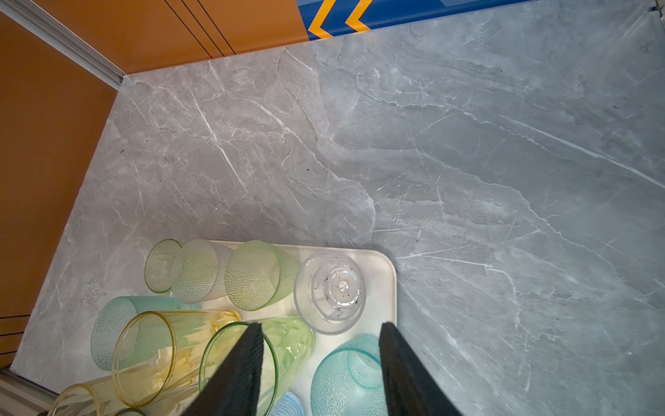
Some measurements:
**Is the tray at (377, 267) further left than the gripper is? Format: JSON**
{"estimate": false}

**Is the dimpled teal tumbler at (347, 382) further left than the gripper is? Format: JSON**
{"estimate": false}

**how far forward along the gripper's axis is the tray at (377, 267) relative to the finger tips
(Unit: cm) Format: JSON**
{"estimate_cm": 19.6}

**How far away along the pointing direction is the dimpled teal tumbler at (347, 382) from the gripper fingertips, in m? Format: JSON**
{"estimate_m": 0.058}

